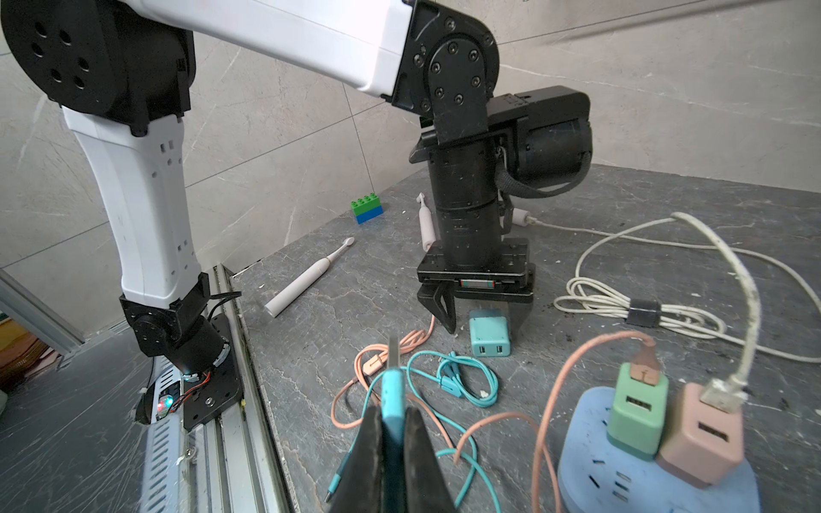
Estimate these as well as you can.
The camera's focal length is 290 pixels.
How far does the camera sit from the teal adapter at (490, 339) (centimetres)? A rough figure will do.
31 centimetres
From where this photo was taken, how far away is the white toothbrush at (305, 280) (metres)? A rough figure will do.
0.51 metres
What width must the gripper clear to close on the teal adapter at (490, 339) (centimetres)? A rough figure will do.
4 centimetres
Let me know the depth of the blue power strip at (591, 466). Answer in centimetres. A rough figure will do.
20 centimetres
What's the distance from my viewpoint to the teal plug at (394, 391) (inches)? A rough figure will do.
3 inches
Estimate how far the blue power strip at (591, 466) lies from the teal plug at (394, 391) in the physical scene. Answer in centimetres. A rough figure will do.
21 centimetres
